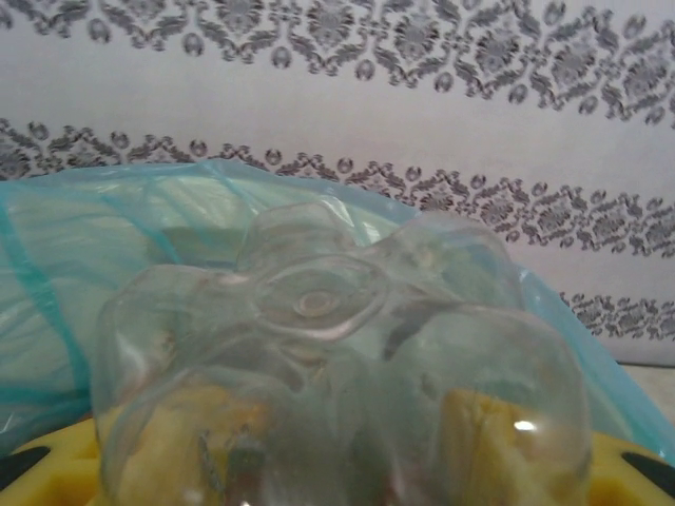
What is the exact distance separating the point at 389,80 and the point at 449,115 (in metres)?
0.057

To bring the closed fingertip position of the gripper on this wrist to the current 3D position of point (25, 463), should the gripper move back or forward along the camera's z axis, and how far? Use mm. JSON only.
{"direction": "back", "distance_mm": 34}

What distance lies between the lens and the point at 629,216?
15.68 inches

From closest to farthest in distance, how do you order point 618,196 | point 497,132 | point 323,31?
point 323,31, point 497,132, point 618,196

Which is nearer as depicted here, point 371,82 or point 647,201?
point 371,82

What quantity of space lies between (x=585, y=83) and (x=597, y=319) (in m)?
0.314

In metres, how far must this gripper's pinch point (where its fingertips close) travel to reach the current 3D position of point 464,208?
0.326

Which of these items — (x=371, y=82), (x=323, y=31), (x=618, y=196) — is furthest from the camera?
(x=618, y=196)

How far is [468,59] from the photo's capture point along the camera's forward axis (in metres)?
0.295

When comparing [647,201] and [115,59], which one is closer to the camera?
[115,59]

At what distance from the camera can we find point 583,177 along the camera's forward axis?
366 millimetres

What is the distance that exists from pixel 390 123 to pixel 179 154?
17.1cm

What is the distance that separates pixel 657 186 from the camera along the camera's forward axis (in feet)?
1.231

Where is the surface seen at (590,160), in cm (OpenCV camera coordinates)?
(22.5, -8.3, 35.5)

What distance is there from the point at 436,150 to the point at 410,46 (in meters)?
0.086

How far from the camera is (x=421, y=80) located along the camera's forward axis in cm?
30.4

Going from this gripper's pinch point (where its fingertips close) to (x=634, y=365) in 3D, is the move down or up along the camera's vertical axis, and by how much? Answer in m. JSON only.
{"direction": "down", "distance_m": 0.111}

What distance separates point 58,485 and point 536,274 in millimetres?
469

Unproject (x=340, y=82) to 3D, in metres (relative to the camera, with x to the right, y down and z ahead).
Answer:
(0.007, -0.127, 0.302)

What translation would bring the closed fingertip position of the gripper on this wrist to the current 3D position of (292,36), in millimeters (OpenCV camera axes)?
(-26, -183, 186)

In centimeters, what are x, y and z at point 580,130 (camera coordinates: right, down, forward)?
(20.4, -10.3, 33.6)

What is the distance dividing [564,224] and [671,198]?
9.6 cm

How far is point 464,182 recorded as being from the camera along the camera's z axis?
1.198 feet

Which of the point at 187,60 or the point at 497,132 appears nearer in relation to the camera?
the point at 187,60

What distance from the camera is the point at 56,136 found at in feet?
1.044

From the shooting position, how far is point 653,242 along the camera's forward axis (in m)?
0.423

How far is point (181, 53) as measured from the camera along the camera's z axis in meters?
0.283
